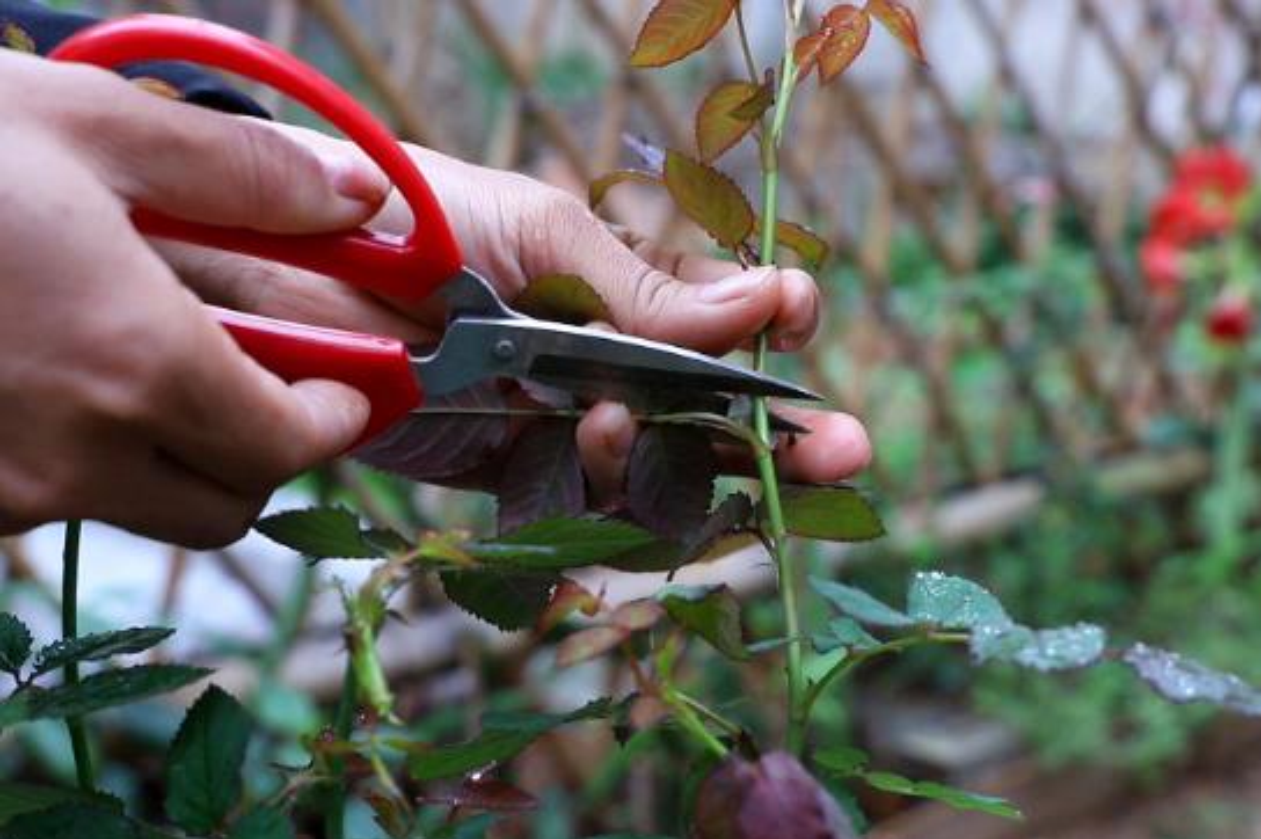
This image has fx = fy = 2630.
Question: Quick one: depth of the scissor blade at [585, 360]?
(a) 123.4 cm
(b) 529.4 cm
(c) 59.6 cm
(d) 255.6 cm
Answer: (c)

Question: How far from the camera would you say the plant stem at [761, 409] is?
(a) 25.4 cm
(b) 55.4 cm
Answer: (b)

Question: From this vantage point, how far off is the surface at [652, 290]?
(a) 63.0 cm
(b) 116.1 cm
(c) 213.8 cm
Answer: (a)

